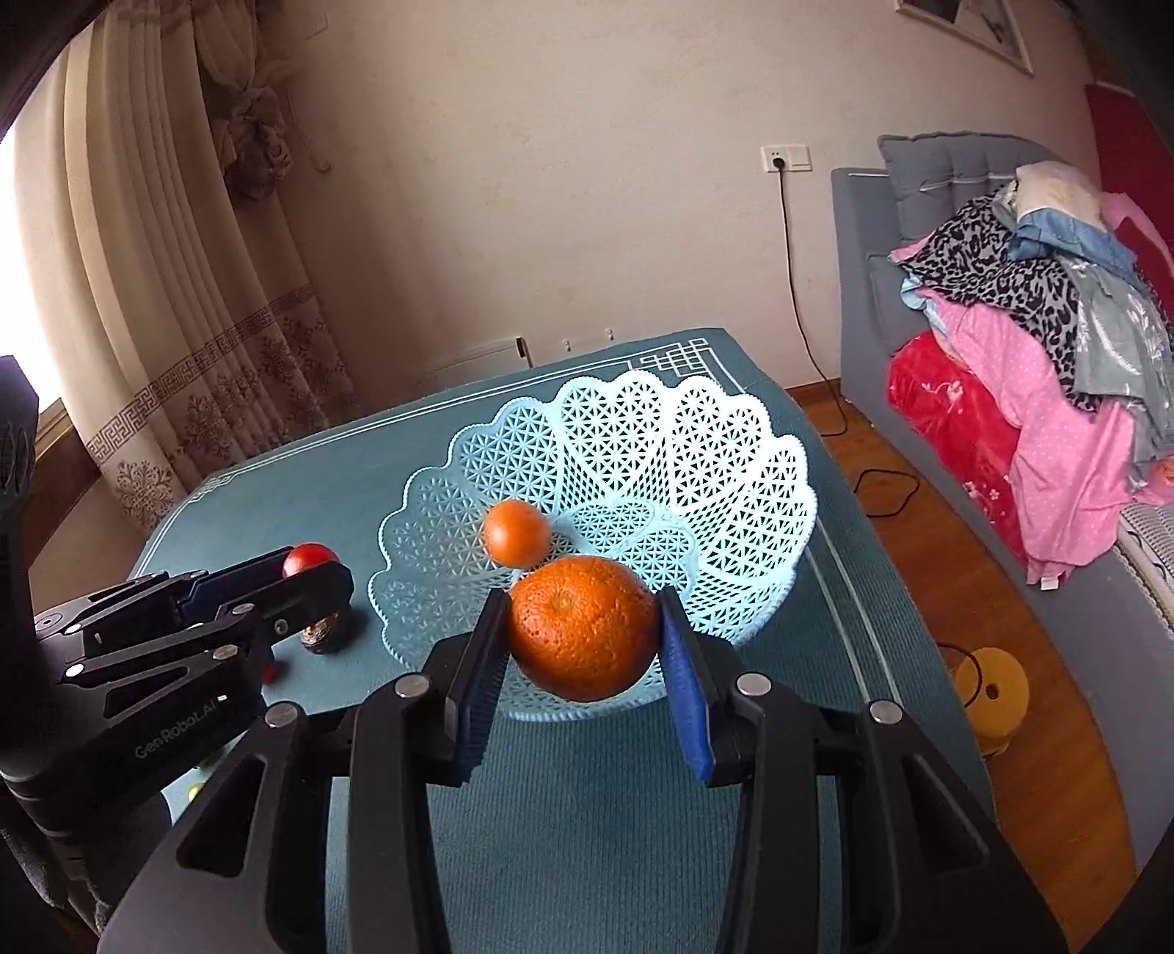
(1) If the light blue lattice basket at (679, 481) stays put, does the orange at (585, 634) need a nudge closer to the camera or farther from the camera to meet it?
Solution: farther
(2) In image coordinates, is the orange at (585, 634) located right or left of the red cherry tomato at (312, 555)?
Solution: right
(3) Horizontal direction for moving the red cherry tomato at (312, 555) to the light blue lattice basket at (679, 481)? (left/right)
Solution: right
